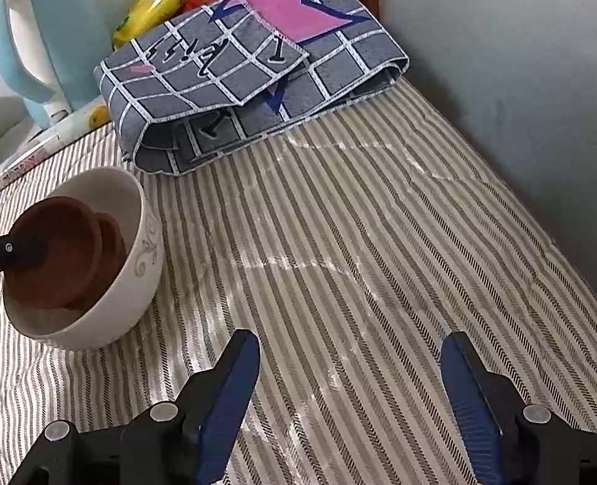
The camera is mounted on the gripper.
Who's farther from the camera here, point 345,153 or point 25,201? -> point 25,201
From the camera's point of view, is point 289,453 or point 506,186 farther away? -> point 506,186
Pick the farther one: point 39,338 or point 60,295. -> point 60,295
